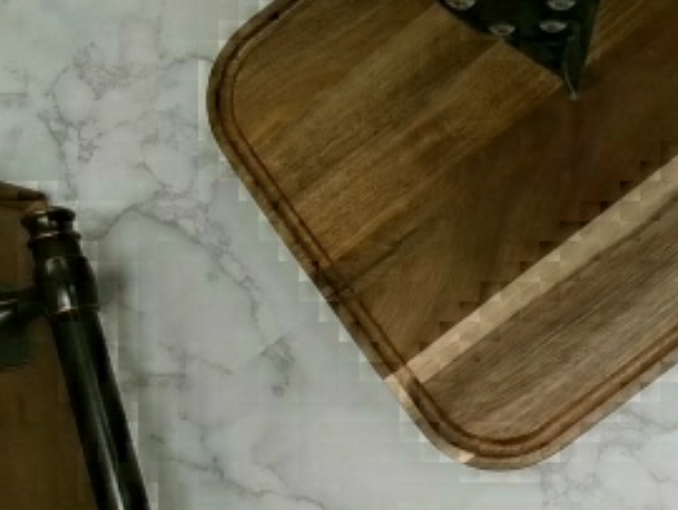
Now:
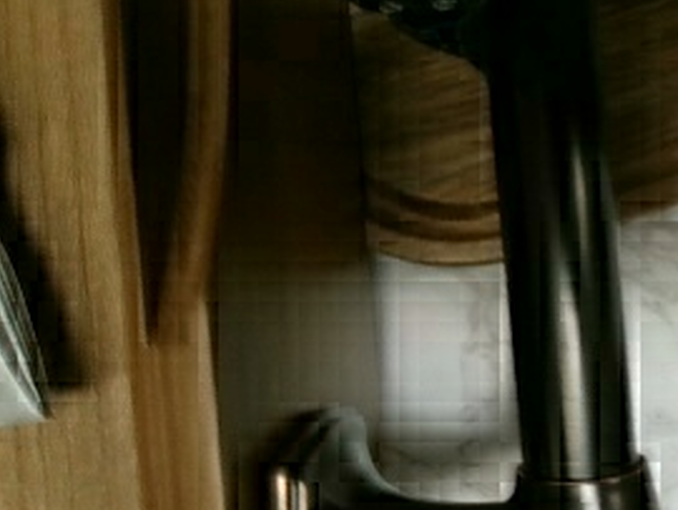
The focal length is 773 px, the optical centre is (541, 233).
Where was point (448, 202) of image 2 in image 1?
[517, 434]
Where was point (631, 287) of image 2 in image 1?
[615, 447]
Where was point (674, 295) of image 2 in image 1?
[637, 445]
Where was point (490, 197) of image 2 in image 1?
[536, 425]
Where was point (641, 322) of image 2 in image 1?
[625, 463]
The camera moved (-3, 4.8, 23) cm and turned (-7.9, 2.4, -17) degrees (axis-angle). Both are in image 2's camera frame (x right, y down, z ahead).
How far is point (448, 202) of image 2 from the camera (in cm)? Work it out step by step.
In image 1: (517, 434)
Lens distortion: small
Corrected for the turn = (517, 434) rotated by (7.9, -2.4, 17) degrees = (445, 305)
Disparity in y = 305 - 202 = 103 px
Pixels from centre = 305 - 233 = 72 px
Depth = (focal length · move down - pixels from centre · move ahead) / disparity = (773 · 4.8 - 72 · 23) / 103 = (3710.4 - 1656) / 103 = 2054.4 / 103 = 19.9 cm
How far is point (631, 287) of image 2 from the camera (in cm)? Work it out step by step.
In image 1: (615, 447)
Lens distortion: small
Corrected for the turn = (615, 447) rotated by (7.9, -2.4, 17) degrees = (533, 344)
Disparity in x = 533 - 631 = -98 px
Pixels from centre = 533 - 541 = -8 px
Depth = (focal length · move right - pixels from centre · move ahead) / disparity = (773 · (-3) - (-8) · 23) / (-98) = (-2319 - (-184)) / (-98) = -2135 / (-98) = 21.8 cm
